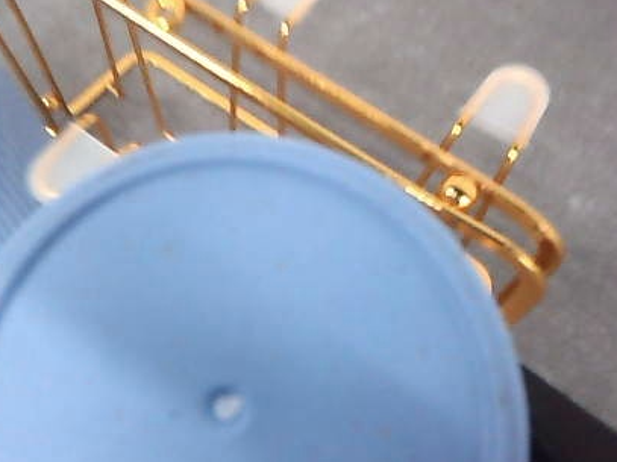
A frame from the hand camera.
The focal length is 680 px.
- What's the distance to the spot at pixel (461, 91) from the camera position in centimetres?
- 37.3 cm
- What's the distance to the spot at pixel (479, 153) from the camera position in centimetres?
- 35.8 cm
- What's the distance to the spot at pixel (299, 340) from the camera position in centimetres?
- 7.6 cm
- What's the distance to the spot at pixel (297, 31) from the camera position in centimetres?
- 38.6 cm
